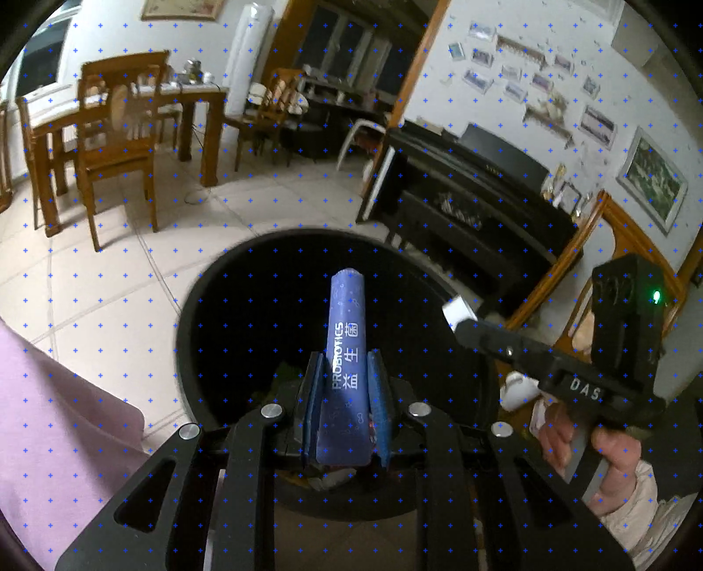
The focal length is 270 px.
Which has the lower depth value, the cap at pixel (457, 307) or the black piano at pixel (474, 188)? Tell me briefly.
The cap sits closer.

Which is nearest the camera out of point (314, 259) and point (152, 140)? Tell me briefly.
I'd say point (314, 259).

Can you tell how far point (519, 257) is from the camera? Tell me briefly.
I'd say 127.8 centimeters.

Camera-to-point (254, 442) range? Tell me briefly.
Roughly 6.6 centimeters from the viewpoint.

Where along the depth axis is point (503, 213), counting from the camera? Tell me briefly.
Somewhere near 124.5 centimeters.

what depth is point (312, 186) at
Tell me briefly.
The camera is 238.1 centimeters from point (312, 186).

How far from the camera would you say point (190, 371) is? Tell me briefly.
About 12.8 centimeters.

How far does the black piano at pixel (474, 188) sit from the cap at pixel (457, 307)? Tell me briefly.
About 138.9 centimeters.

